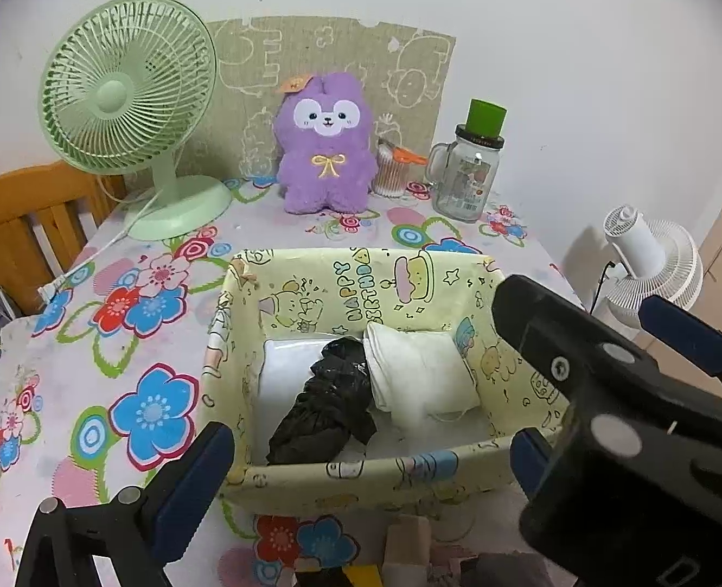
Comparing the spot at pixel column 132, row 339 with the spot at pixel column 277, row 528, the nearer to the camera is the spot at pixel column 277, row 528.
Between the spot at pixel column 295, row 329 and the spot at pixel column 406, row 509, the one that lies farther from the camera is the spot at pixel column 295, row 329.
Measured from the camera, the farther of the spot at pixel column 391, row 127 and the spot at pixel column 322, row 442 is the spot at pixel column 391, row 127.
In camera coordinates, the spot at pixel column 269, row 546 has a depth of 163 millimetres.
